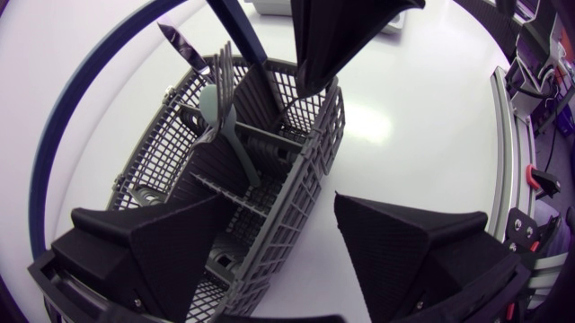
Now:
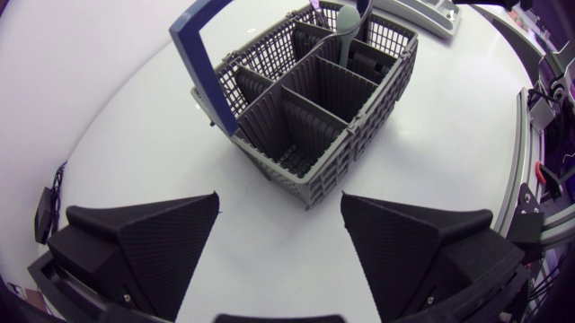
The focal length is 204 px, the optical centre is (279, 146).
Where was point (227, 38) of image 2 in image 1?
[148, 103]
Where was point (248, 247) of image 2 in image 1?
out of view
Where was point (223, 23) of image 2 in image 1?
[145, 83]
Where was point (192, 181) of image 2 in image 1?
hidden
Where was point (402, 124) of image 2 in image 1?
[345, 185]
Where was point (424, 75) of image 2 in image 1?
[370, 99]
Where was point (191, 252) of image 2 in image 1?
on the gripper
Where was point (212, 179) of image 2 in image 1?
hidden
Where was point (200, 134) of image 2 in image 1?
hidden
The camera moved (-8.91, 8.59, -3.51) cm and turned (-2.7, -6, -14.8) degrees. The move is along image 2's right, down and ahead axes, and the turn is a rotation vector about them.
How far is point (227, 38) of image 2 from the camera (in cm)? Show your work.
Match in image 1: (148, 103)
Lens distortion: too large to triangulate
Depth by eye: about 44.2 cm
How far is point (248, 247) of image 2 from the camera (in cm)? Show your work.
Match in image 1: out of view, so can't triangulate
Depth by eye: about 22.2 cm
